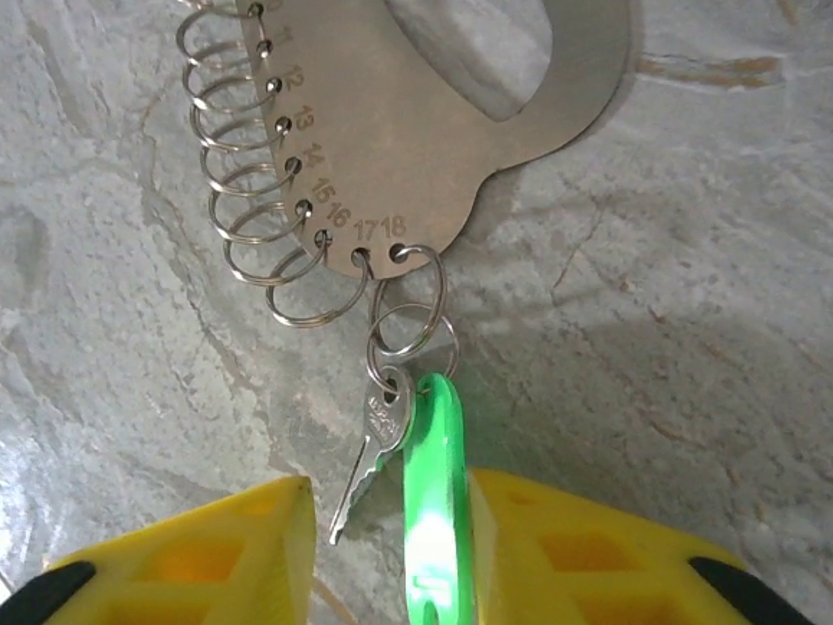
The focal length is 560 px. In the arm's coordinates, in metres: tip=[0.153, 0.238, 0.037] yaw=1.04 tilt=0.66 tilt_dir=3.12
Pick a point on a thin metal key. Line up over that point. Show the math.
Thin metal key: pixel (387, 421)
Where the gripper would land: (410, 488)
Gap right in the image ≈ -0.009 m
Gap up in the image ≈ 0.011 m
Image right, in the arm's axes = (cos(yaw), sin(yaw)) = (cos(1.04), sin(1.04)) = (0.506, 0.862)
Image up, in the arm's axes = (-sin(yaw), cos(yaw)) = (-0.862, 0.506)
Move = gap right * image right + gap up * image up = -0.009 * (0.506, 0.862) + 0.011 * (-0.862, 0.506) = (-0.014, -0.002) m
Target = tip + move = (0.153, 0.238) + (-0.014, -0.002) = (0.139, 0.236) m
Distance to move = sqrt((-0.014)^2 + (-0.002)^2) = 0.014 m
Already lined up (within 0.02 m)? 0.014 < 0.02, so yes
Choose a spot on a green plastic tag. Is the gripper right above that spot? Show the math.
Green plastic tag: pixel (438, 540)
Where the gripper would land: (410, 488)
Gap right in the image ≈ 0.006 m
Gap up in the image ≈ -0.007 m
Image right, in the arm's axes = (cos(yaw), sin(yaw)) = (cos(1.04), sin(1.04)) = (0.506, 0.862)
Image up, in the arm's axes = (-sin(yaw), cos(yaw)) = (-0.862, 0.506)
Move = gap right * image right + gap up * image up = 0.006 * (0.506, 0.862) + (-0.007) * (-0.862, 0.506) = (0.009, 0.002) m
Target = tip + move = (0.153, 0.238) + (0.009, 0.002) = (0.162, 0.240) m
Distance to move = sqrt(0.009^2 + 0.002^2) = 0.009 m
Lined up (within 0.02 m)? 0.009 < 0.02, so yes
